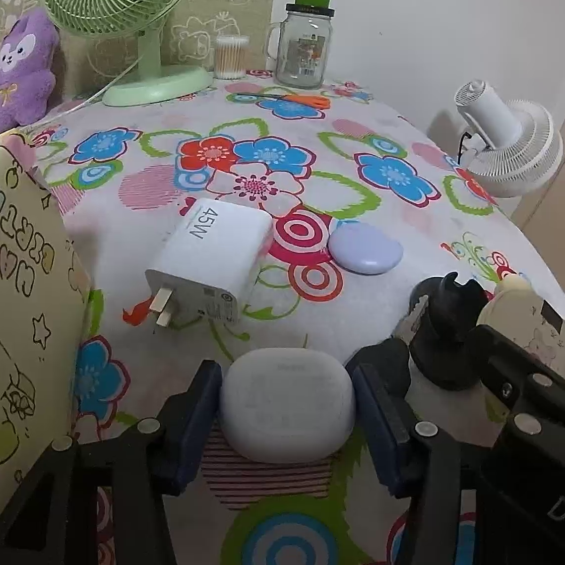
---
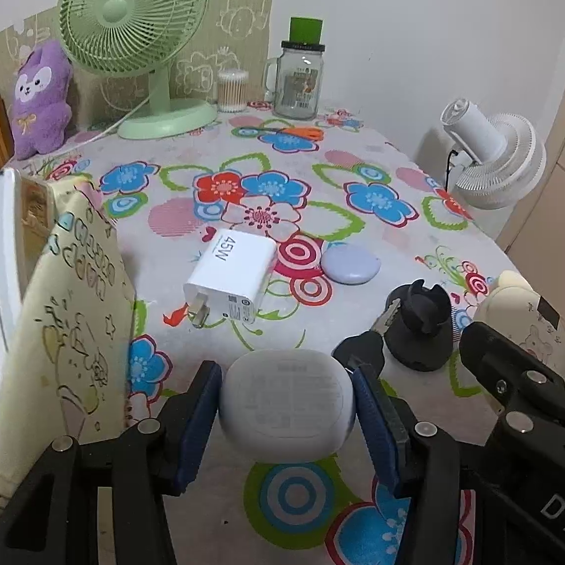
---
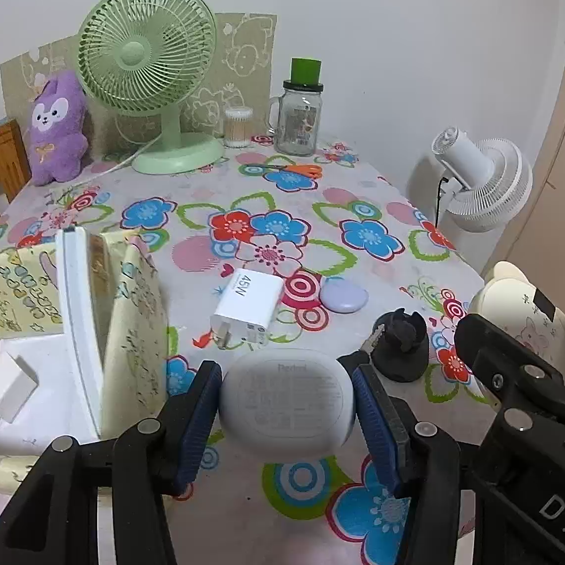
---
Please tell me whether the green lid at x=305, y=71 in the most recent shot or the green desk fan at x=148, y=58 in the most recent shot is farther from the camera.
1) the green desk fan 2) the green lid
2)
